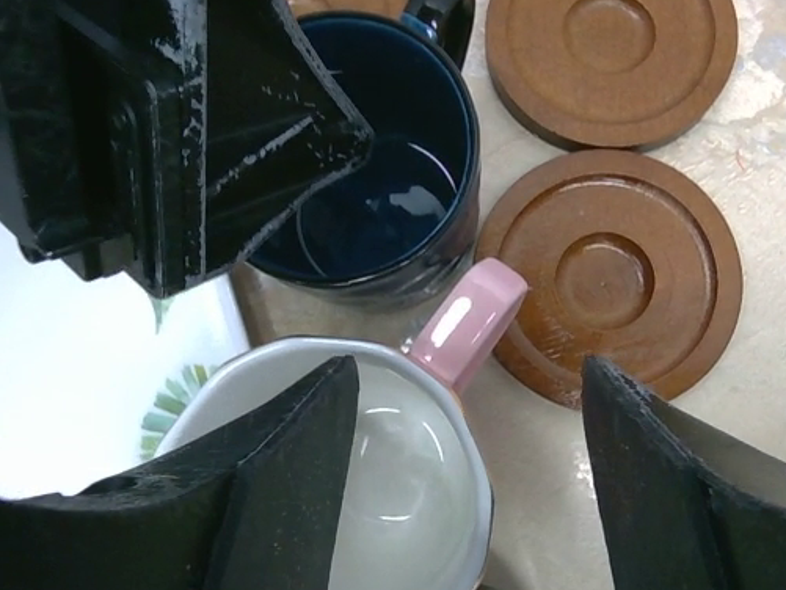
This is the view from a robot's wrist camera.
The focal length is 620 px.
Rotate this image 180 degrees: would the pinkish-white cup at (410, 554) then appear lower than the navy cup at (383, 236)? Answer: No
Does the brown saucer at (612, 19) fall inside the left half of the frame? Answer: No
